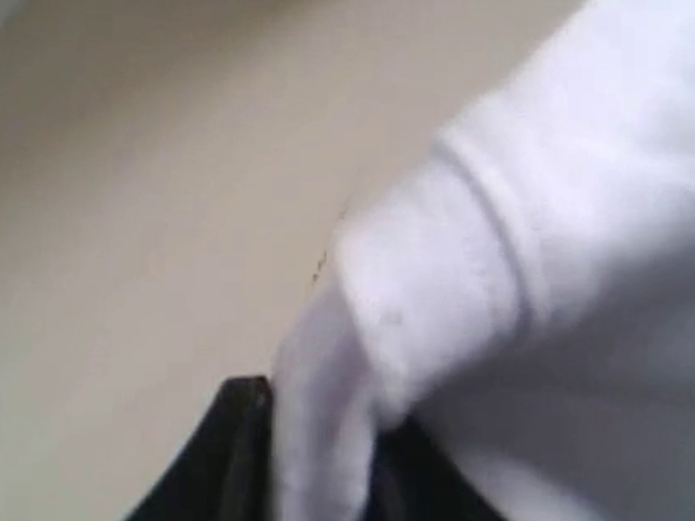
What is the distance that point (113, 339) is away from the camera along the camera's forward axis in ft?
1.301

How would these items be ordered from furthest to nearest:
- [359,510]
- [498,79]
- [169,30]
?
[169,30], [498,79], [359,510]

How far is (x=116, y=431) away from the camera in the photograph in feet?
1.223

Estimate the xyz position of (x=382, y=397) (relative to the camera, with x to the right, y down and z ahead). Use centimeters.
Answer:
(0.4, 1.8, 10.7)

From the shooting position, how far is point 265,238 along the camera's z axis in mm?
371

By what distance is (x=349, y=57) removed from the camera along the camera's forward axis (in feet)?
1.270

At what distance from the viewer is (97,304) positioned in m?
0.412

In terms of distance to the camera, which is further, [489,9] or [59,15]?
[59,15]

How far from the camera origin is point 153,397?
0.370 m

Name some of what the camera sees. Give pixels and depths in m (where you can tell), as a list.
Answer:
- T-shirt [600,272]
- cream table [66,290]: 0.428 m

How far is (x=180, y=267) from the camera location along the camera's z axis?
392 millimetres

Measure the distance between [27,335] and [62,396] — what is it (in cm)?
5.1

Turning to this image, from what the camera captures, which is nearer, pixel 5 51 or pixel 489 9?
pixel 489 9

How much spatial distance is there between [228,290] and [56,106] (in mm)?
213

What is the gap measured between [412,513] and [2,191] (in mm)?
471

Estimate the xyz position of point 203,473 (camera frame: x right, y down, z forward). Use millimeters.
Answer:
(-15, 23, 89)

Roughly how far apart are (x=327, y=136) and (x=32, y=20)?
0.976 feet

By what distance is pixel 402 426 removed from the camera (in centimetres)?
10.0
